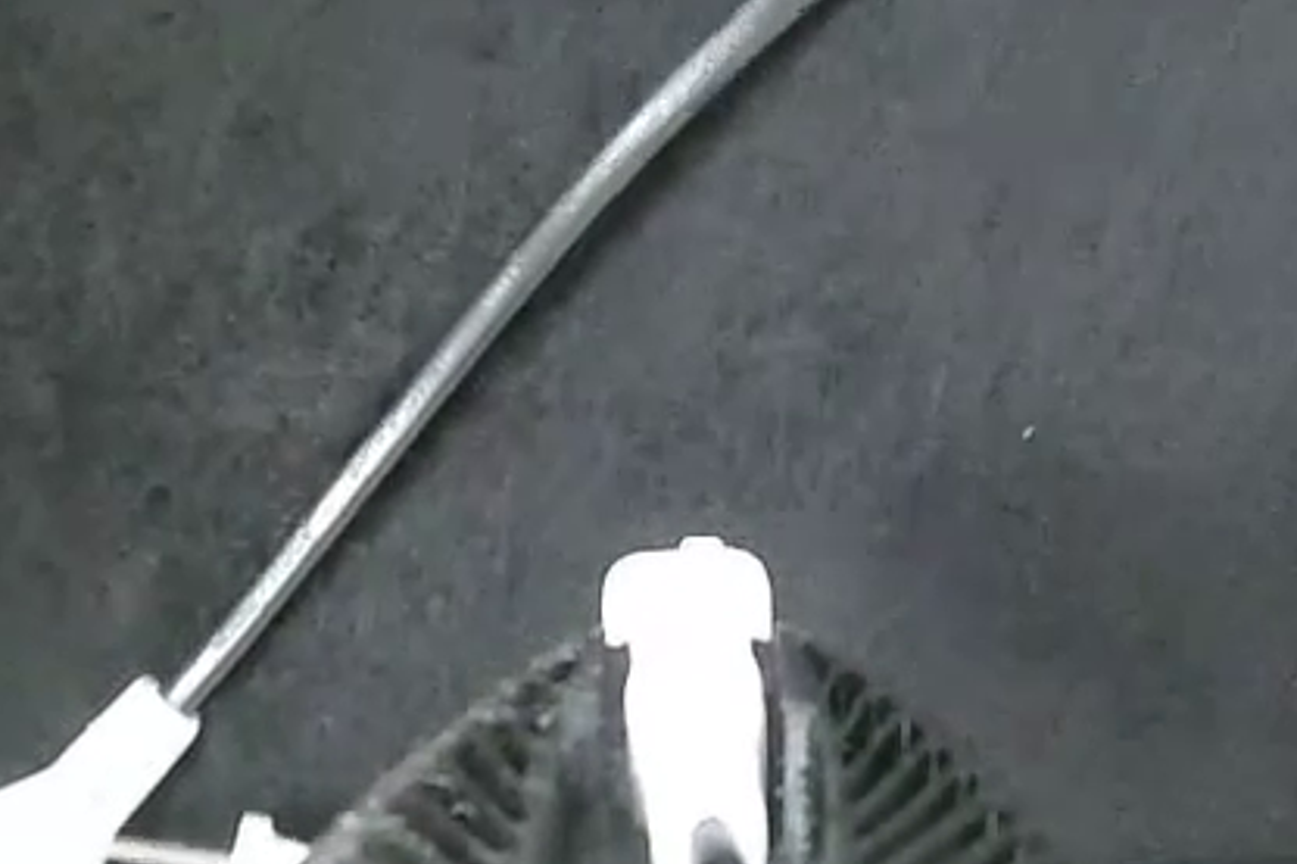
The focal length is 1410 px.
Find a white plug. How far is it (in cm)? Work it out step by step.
Pixel: (687, 606)
Endpoints: (628, 729), (765, 729)
Size in pixels = 765 − 628 = 137 px
Physical size ≈ 1.2 cm
Distance from the camera = focal length × physical size ÷ size in pixels = 1410 × 1.2 ÷ 137 = 12.4 cm
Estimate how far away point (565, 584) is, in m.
0.18
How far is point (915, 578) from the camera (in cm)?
18.5
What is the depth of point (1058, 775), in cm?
19.0
